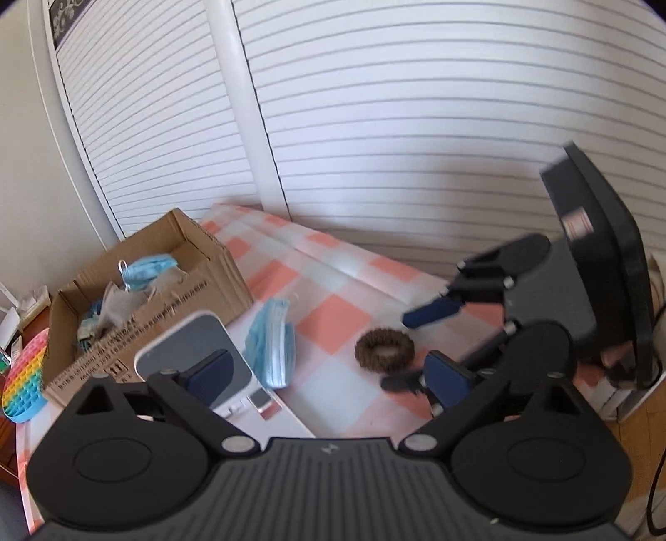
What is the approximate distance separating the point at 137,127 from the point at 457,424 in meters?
0.80

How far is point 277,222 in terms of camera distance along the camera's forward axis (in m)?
0.48

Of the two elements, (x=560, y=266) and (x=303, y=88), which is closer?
(x=560, y=266)

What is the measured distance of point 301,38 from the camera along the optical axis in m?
0.32

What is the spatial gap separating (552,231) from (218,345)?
435mm

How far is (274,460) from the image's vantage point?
5.2cm

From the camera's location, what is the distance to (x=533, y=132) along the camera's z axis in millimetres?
284

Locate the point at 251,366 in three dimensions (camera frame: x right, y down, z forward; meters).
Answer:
(-0.061, 0.069, 0.234)

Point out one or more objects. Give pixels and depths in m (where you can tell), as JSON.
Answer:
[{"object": "rainbow pop toy", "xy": [23, 383]}, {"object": "scrunchie", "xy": [385, 348], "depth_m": 0.249}]

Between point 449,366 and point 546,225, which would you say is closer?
point 449,366

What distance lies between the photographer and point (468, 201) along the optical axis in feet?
1.27

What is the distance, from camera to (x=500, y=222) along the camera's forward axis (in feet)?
1.26

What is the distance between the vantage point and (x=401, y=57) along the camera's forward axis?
0.29m

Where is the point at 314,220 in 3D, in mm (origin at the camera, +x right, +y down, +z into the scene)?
(-23, -100, 516)

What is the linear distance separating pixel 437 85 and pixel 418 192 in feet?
0.51

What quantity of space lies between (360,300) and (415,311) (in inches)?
3.16

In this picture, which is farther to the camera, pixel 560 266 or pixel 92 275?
pixel 92 275

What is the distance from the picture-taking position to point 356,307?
0.30 meters
